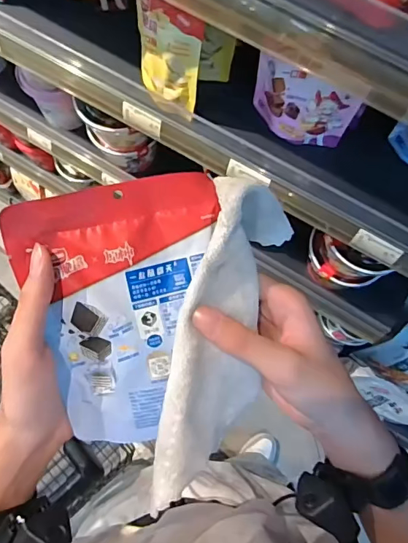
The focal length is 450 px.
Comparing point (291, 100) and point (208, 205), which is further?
point (291, 100)

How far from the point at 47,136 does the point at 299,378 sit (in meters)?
0.91

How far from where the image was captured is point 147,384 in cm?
29.6

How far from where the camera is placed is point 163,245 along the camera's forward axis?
29.8 cm

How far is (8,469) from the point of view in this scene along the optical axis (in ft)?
0.96

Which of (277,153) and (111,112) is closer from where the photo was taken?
(277,153)

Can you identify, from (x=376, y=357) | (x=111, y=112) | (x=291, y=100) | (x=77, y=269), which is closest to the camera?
(x=77, y=269)

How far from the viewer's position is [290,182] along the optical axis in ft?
2.09

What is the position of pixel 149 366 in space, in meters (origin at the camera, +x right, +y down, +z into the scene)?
(-0.036, 0.063, 0.294)

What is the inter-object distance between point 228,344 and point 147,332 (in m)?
0.05

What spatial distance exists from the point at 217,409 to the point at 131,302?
9.7 cm

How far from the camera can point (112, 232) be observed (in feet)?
0.94

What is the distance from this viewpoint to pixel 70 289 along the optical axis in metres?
0.28

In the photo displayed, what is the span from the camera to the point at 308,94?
57.3 cm

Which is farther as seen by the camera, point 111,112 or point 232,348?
point 111,112

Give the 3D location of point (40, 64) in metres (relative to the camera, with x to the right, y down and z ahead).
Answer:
(-0.254, -0.321, 0.712)

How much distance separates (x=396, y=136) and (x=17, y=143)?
37.48 inches

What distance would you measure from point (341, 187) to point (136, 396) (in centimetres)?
43.9

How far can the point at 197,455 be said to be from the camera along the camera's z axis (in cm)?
29.2

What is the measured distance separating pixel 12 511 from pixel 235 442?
128.8 centimetres

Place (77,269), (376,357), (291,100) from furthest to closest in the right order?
(376,357) > (291,100) > (77,269)

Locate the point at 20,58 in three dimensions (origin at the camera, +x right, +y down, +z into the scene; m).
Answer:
(-0.288, -0.335, 0.724)

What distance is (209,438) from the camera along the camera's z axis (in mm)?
303
